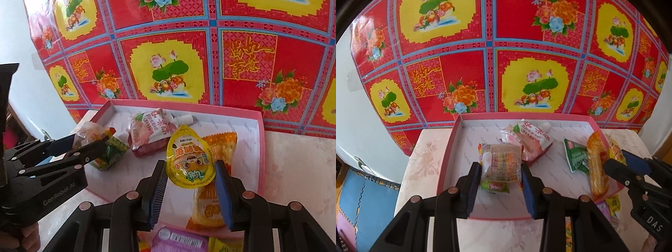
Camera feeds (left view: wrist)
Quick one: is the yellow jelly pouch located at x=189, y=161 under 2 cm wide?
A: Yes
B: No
B
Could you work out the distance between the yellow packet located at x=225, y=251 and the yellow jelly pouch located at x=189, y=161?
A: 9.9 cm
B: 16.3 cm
A
